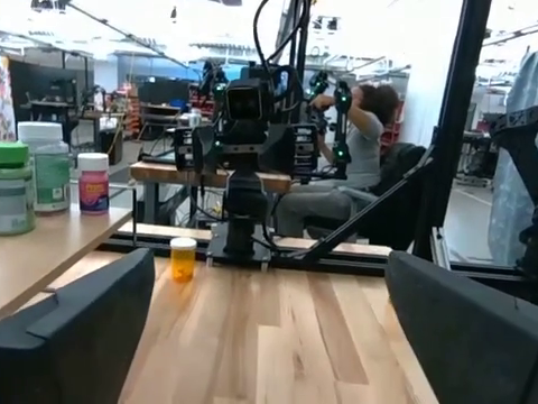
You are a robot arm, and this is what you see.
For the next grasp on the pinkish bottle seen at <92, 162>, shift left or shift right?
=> Should be left.
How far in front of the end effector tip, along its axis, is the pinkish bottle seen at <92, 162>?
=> 0.375 meters in the pointing direction.
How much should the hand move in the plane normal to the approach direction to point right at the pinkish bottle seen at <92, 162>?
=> It's 0.215 meters to the left and 0.055 meters down in the gripper's frame.
